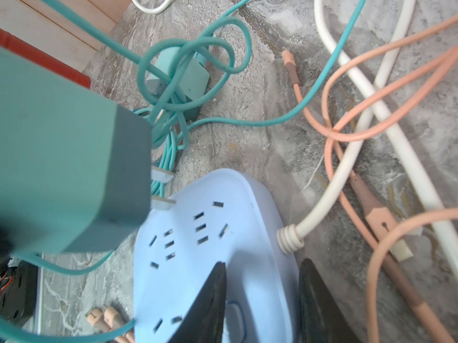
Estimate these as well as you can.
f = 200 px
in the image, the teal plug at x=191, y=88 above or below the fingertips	Above.
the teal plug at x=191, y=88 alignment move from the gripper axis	5.4 cm left; 5.7 cm up.
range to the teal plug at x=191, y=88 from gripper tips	14.3 cm.
